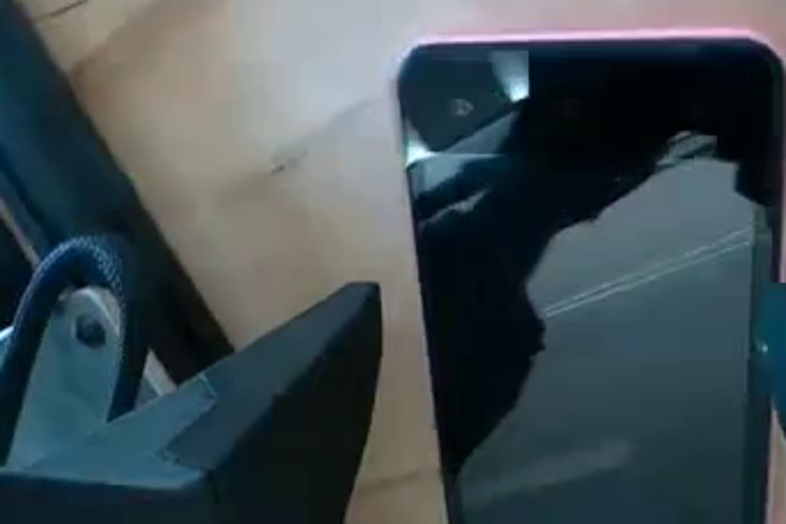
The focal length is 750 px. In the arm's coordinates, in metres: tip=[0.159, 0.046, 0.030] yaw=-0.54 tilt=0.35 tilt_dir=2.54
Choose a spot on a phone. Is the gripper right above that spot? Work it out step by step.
Phone: at (589, 249)
Where the gripper would land: (603, 251)
Error right in the image ≈ -0.002 m
Error up in the image ≈ 0.000 m
Image right, in the arm's axes = (cos(yaw), sin(yaw)) = (cos(-0.54), sin(-0.54)) = (0.858, -0.514)
Image up, in the arm's axes = (-sin(yaw), cos(yaw)) = (0.514, 0.858)
Move = error right × image right + error up × image up = -0.002 × (0.858, -0.514) + 0.000 × (0.514, 0.858) = (-0.002, 0.001) m
New position = tip + move = (0.159, 0.046) + (-0.002, 0.001) = (0.157, 0.047) m
Length of the move = √((-0.002)² + 0.001²) = 0.002 m
Lined up (within 0.02 m)? 0.002 < 0.02, so yes
